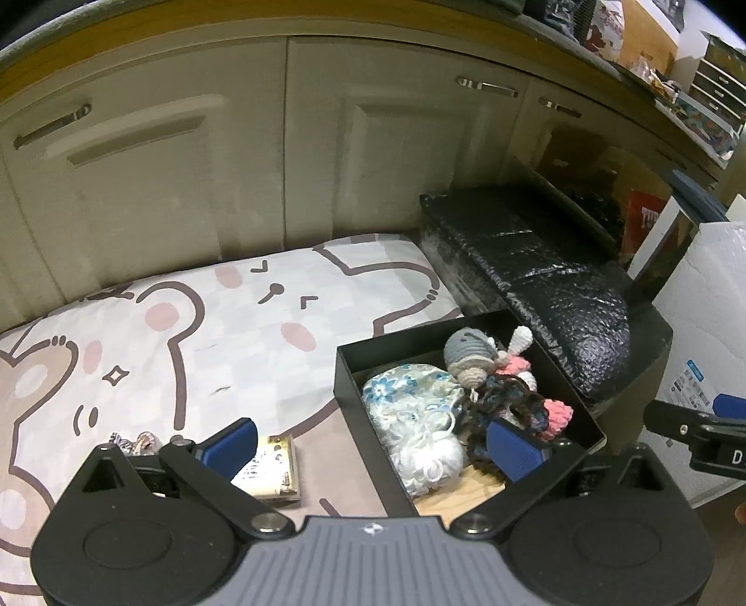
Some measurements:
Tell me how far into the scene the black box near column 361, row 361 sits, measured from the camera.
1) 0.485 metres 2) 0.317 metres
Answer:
2
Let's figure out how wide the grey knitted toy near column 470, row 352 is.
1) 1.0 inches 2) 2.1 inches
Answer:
2
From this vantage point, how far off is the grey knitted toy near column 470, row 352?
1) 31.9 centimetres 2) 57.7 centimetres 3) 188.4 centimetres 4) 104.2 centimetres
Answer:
1
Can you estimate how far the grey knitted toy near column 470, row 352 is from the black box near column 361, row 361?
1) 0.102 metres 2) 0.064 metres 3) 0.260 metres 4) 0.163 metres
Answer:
1
